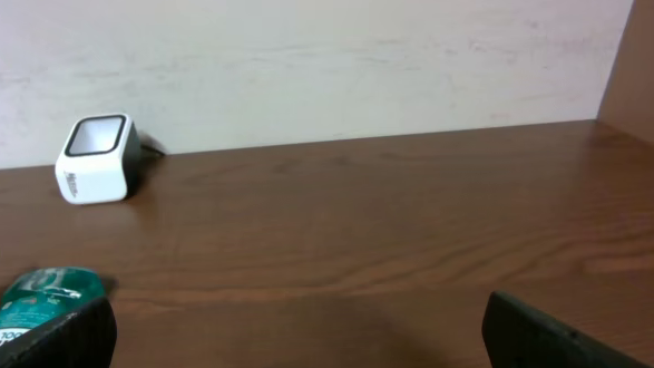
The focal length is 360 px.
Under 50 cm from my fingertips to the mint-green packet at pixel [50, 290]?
Yes
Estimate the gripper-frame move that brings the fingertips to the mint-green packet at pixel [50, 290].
19.8 cm to the left, 11.7 cm down, 16.0 cm forward
